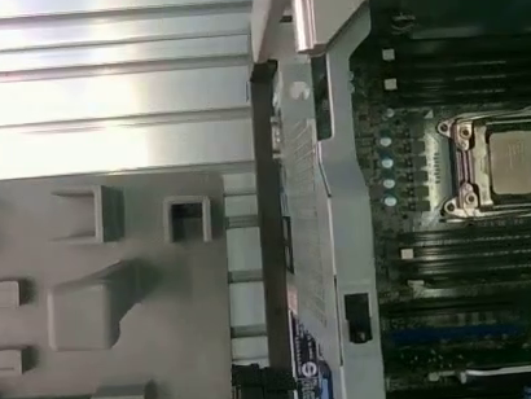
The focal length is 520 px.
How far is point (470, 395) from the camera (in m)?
0.352
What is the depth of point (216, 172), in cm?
37.1
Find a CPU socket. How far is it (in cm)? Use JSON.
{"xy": [513, 156], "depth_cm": 35.4}
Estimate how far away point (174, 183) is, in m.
0.366
